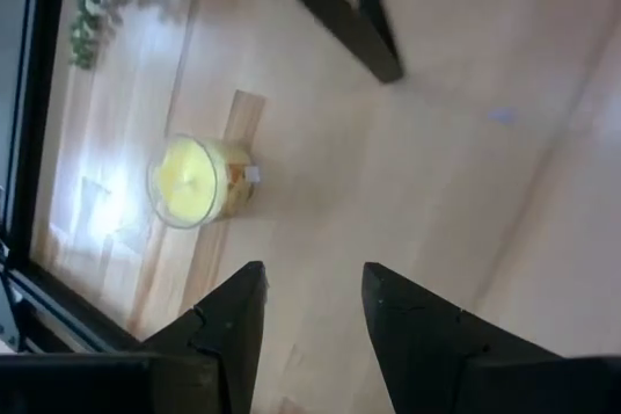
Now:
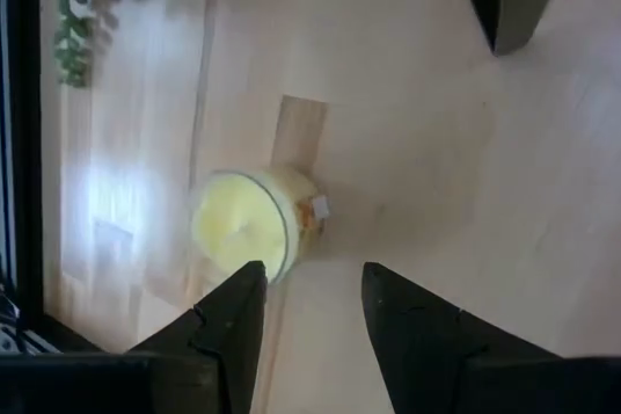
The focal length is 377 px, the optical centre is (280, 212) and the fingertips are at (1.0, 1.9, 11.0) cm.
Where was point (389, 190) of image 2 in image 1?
[302, 165]
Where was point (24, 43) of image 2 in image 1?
[45, 28]
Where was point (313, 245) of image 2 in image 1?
[243, 202]
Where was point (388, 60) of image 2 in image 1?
[310, 72]
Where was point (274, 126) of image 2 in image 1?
[227, 112]
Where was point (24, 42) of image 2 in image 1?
[45, 28]
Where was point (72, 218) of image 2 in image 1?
[64, 176]
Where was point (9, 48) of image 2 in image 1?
[33, 31]
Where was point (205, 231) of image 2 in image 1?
[163, 182]
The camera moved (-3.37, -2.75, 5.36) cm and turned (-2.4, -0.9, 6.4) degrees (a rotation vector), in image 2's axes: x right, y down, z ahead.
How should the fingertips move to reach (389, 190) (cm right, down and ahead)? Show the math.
Same point in image 1: (302, 165)
Lens distortion: small
With the camera's turn undone = (302, 165) rotated by (2.4, 0.9, -6.4) degrees = (302, 146)
Shift in x = 302 - 389 = -87 px
Pixels from centre = 302 - 280 = 22 px
Depth = (focal length · move right - pixels from centre · move ahead) / shift = (377 · (-3.37) - 22 · 5.36) / (-87) = (-1270.49 - 117.92) / (-87) = -1388.41 / (-87) = 16.0 cm
Right of the camera = (x - centre x) · depth / focal length = (389 - 280) · 16.0 / 377 = 4.6 cm
Down from the camera = (y - centre y) · depth / focal length = (190 - 212) · 16.0 / 377 = -0.9 cm
From the fingertips = (right, down, depth) - fingertips = (4.6, -0.9, 16.0) - (1.0, 1.9, 11.0) = (3.6, -2.8, 5.0) cm
Between the fingers? no
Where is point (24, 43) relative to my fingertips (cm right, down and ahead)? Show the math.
Same point in image 1: (45, 28)
Lens distortion: small
With the camera's turn undone = (45, 28) rotated by (2.4, 0.9, -6.4) degrees = (29, 38)
Shift in x = 29 - 24 = 5 px, too small to triangulate
Estimated depth ≈ 24.2 cm
Right of the camera ≈ -16.7 cm
Down from the camera ≈ -11.0 cm
From the fingertips = (right, down, depth) - fingertips = (-16.7, -11.0, 24.2) - (1.0, 1.9, 11.0) = (-17.7, -12.9, 13.2) cm
Between the fingers? no
